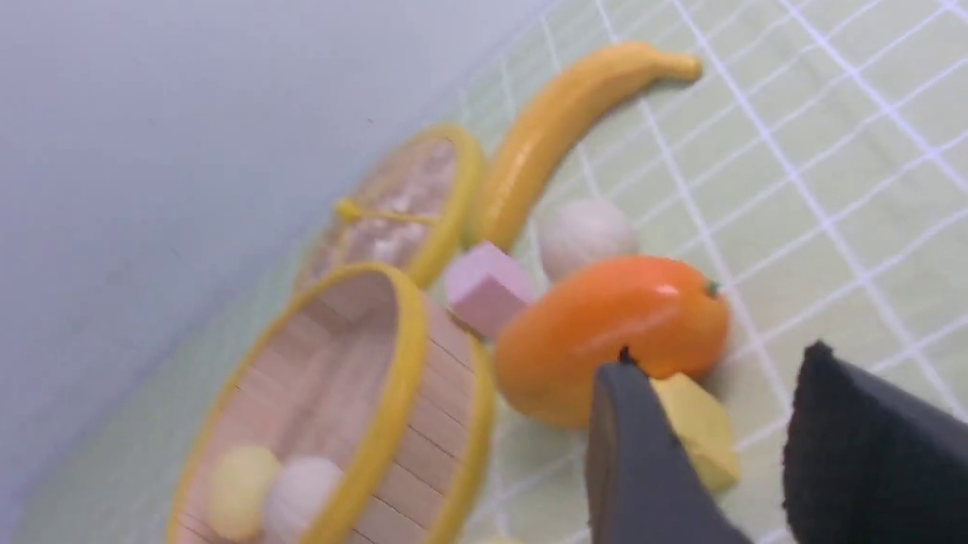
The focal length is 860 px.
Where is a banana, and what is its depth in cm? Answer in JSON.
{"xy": [628, 65], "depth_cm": 52.9}
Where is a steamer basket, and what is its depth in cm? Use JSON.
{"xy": [358, 388], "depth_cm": 54.2}
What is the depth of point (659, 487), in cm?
8.1
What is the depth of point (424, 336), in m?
0.46
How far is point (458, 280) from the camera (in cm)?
50.3
